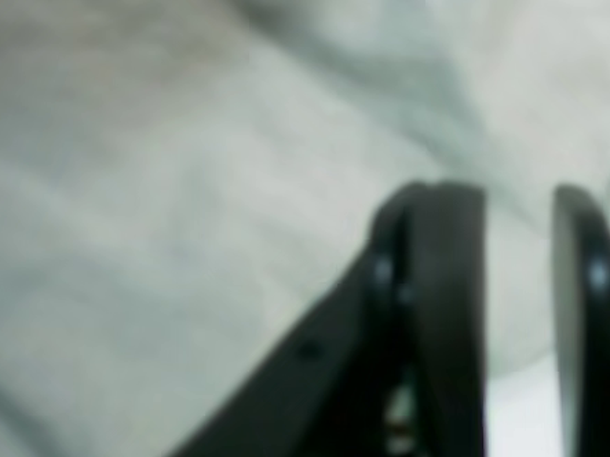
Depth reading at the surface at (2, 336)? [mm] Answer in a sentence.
It's 163 millimeters away.

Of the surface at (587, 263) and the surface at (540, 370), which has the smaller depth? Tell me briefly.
Going with the surface at (587, 263).

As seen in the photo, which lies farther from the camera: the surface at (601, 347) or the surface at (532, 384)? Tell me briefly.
Looks like the surface at (532, 384).

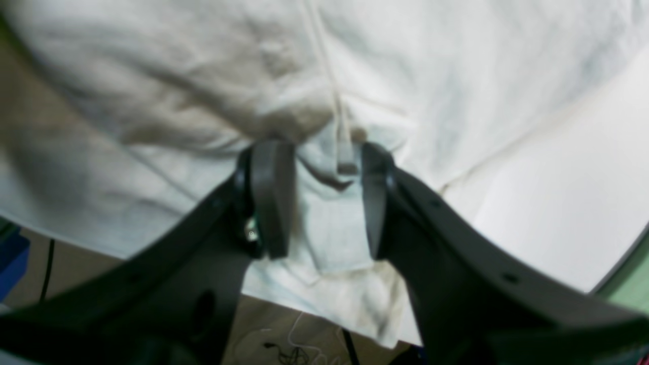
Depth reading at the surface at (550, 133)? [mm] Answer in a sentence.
It's 142 millimeters away.

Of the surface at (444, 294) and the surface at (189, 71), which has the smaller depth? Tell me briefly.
Going with the surface at (444, 294).

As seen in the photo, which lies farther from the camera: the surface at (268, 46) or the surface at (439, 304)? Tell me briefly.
Looks like the surface at (268, 46).

